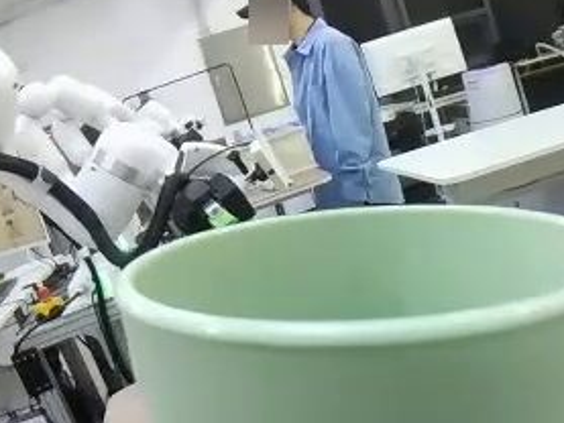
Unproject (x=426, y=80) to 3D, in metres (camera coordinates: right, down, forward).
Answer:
(0.858, -0.806, 4.337)

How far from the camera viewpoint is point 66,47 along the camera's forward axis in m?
4.932

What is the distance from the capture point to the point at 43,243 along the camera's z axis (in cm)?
287.8

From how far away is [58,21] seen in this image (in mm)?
4912

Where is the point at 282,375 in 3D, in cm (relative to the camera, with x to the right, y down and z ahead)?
(0.0, 1.7, 7.7)

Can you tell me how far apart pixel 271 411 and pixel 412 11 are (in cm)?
552.9

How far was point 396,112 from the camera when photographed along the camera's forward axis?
438.5 cm

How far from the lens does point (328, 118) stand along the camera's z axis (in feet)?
7.437

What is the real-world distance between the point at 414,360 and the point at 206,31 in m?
5.183

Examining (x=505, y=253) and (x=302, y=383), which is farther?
(x=505, y=253)

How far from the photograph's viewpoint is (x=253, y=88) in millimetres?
4850

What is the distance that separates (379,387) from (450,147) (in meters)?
1.942

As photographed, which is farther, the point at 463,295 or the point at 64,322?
the point at 64,322

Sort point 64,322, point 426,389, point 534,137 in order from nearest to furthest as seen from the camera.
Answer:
point 426,389 → point 534,137 → point 64,322

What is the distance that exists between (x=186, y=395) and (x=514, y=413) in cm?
3.9

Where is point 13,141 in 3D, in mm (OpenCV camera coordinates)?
(-348, -97, 910)

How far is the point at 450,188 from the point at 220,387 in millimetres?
1620

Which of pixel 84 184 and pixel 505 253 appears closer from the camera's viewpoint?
pixel 505 253

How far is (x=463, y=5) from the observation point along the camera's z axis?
5327 mm

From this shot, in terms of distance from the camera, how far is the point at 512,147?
1764 millimetres

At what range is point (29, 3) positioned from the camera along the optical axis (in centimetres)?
487.8

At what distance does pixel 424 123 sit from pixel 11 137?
3.754 metres

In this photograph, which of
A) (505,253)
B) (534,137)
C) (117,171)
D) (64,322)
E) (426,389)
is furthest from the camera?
(64,322)
